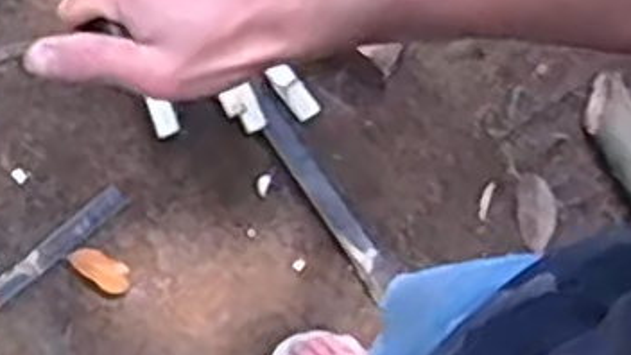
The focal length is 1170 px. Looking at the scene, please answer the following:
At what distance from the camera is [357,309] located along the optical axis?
1.516 meters

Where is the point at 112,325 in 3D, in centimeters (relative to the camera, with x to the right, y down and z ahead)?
(-25.7, 18.8, 147.8)

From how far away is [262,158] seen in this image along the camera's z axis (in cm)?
152.2

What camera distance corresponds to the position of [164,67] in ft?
1.769

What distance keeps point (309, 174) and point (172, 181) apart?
0.177 m

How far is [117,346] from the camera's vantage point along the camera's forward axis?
1.473 metres

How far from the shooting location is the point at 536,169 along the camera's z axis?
5.082 ft

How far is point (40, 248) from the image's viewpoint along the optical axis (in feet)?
4.882

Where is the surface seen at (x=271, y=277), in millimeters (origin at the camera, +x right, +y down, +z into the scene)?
(-57, 127, 1514)

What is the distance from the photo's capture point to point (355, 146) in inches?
61.04

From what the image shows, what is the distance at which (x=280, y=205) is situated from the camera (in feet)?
5.004

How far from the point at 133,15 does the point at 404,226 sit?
1029 millimetres

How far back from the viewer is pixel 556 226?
153.7 cm

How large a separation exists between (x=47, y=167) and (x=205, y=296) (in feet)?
0.873

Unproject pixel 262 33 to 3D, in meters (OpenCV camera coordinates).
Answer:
(-0.024, -0.067, 0.540)

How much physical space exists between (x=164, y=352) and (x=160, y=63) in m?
0.994
